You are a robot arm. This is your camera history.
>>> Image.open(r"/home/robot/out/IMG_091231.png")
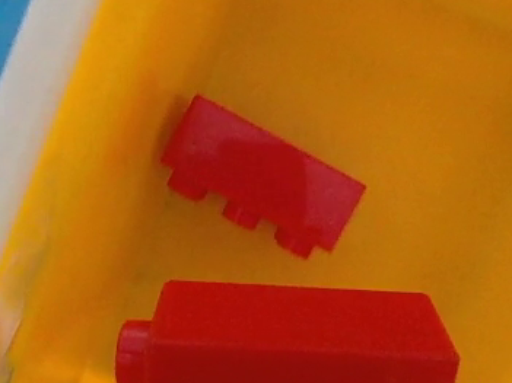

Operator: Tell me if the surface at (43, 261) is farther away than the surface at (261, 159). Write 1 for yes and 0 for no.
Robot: 0
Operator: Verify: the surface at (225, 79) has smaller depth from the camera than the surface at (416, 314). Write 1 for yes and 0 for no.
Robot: 0
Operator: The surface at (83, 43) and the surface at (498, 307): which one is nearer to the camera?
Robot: the surface at (83, 43)
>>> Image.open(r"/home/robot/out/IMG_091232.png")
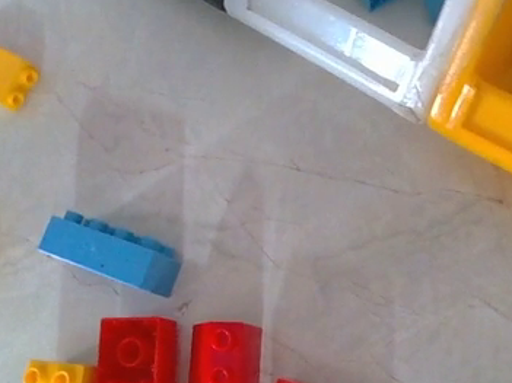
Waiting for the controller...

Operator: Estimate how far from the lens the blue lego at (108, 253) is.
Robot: 0.273 m
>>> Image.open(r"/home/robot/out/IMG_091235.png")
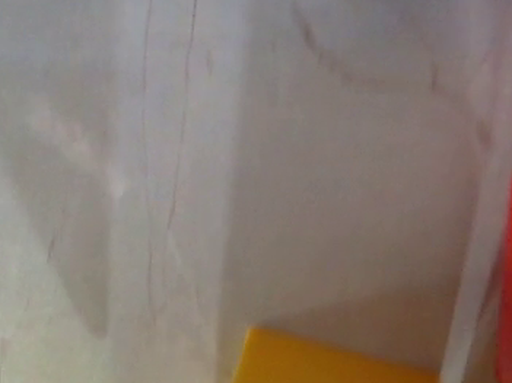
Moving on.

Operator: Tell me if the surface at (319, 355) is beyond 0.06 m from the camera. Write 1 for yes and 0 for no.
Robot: 1
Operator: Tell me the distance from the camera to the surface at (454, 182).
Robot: 0.081 m
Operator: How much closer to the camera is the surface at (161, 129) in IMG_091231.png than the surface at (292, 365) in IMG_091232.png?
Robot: 0.121 m
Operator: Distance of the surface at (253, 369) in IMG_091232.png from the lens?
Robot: 0.255 m
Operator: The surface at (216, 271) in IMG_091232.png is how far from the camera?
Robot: 0.286 m
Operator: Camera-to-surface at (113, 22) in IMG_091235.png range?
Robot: 0.082 m
